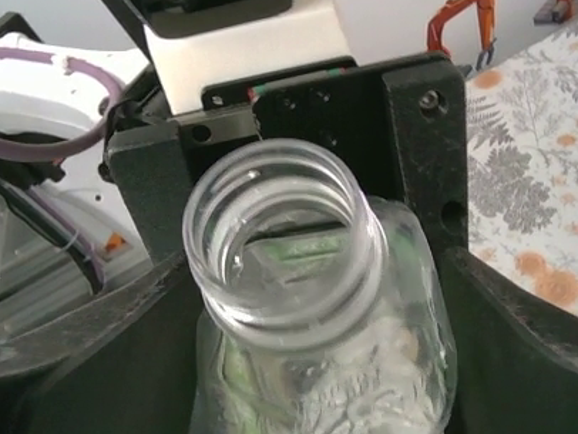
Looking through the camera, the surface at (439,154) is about 15.9cm away.
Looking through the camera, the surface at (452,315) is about 13.5cm away.
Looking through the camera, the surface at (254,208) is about 14.3cm away.
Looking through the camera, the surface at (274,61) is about 16.7cm away.
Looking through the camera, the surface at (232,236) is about 14.3cm away.
